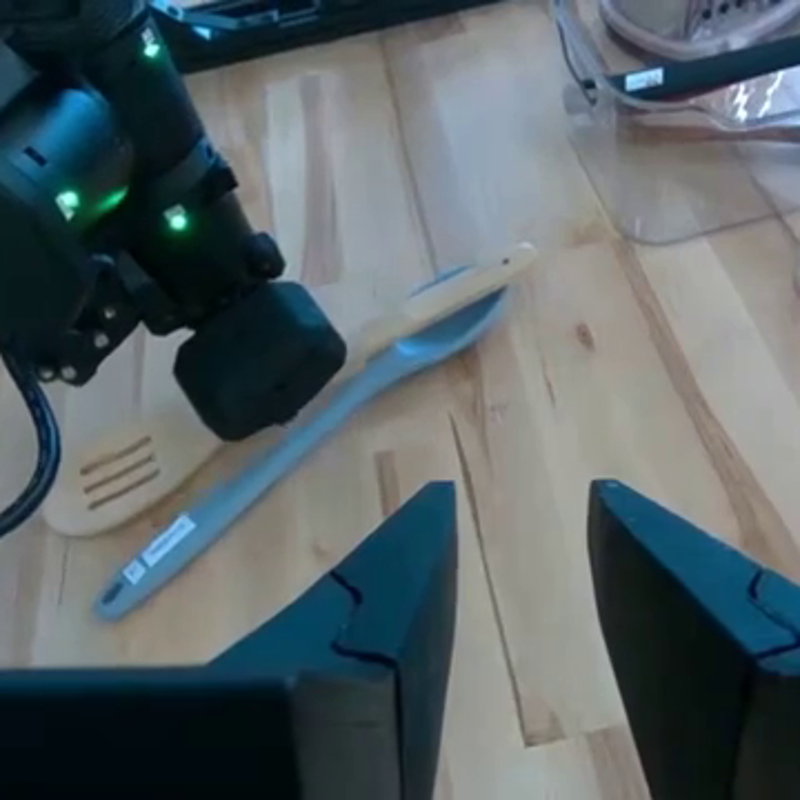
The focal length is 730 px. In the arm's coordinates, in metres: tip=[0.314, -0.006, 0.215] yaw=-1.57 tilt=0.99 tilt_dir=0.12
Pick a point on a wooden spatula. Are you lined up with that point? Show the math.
Wooden spatula: at (116, 481)
Going straight down, the gripper lands at: (587, 760)
Error right in the image ≈ -0.241 m
Error up in the image ≈ 0.139 m
Image right, in the arm's axes = (cos(yaw), sin(yaw)) = (cos(-1.57), sin(-1.57)) = (0.001, -1.000)
Image up, in the arm's axes = (-sin(yaw), cos(yaw)) = (1.000, 0.001)
Move = error right × image right + error up × image up = -0.241 × (0.001, -1.000) + 0.139 × (1.000, 0.001) = (0.139, 0.241) m
Goal = tip + move = (0.314, -0.006) + (0.139, 0.241) = (0.453, 0.235) m
Length of the move = √(0.139² + 0.241²) = 0.278 m
Lined up (within 0.02 m)? 0.278 ≥ 0.02, so no
